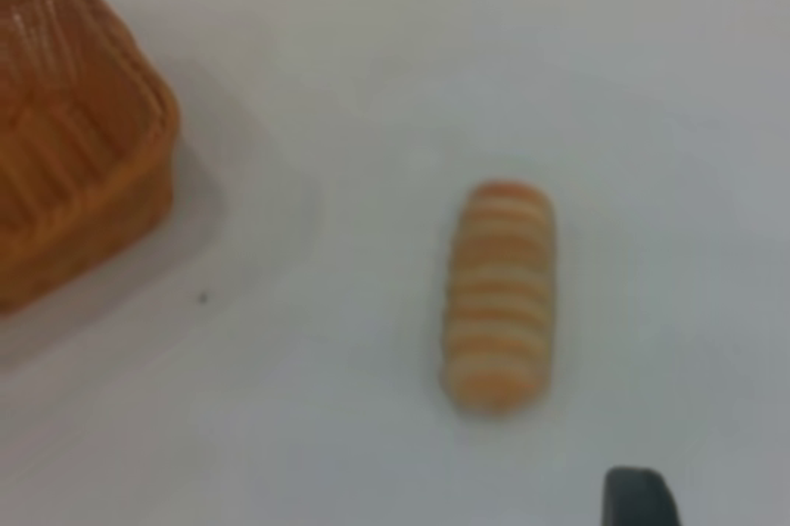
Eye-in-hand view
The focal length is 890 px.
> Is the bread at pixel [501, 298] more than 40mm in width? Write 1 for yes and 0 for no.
1
